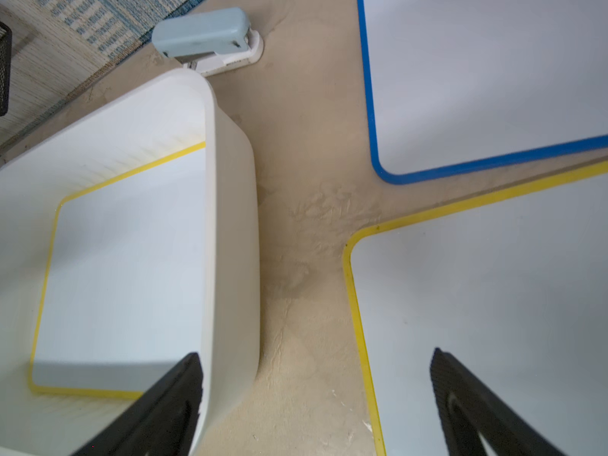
the depth at pixel (567, 286)? Answer in a sentence.
Answer: In this image, the depth of pixel (567, 286) is roughly 132 millimetres.
How far is pixel (99, 100) from pixel (176, 353)? Answer in a sentence.
Answer: Going straight from pixel (99, 100) to pixel (176, 353) covers 381 millimetres.
At what distance from the camera does pixel (99, 100) appear? Answer in a sentence.
Answer: From the lens, pixel (99, 100) is about 403 millimetres away.
